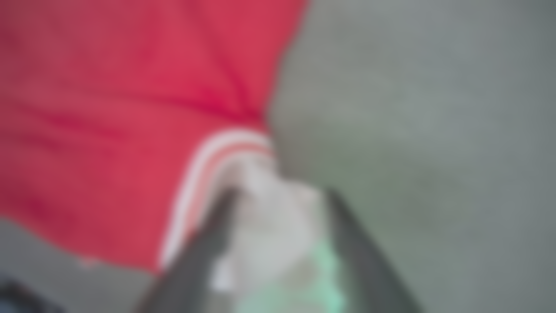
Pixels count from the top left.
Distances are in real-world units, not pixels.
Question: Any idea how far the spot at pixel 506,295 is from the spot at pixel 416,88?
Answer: 149 millimetres

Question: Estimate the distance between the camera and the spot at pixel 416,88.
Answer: 134 millimetres

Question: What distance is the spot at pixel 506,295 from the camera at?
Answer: 132 millimetres

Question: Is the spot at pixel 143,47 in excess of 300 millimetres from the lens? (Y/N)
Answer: N

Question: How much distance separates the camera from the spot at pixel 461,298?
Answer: 133 millimetres

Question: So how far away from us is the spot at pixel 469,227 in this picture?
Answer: 132 millimetres

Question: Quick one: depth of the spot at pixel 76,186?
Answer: 136 millimetres

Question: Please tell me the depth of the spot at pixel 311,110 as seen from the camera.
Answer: 135 millimetres

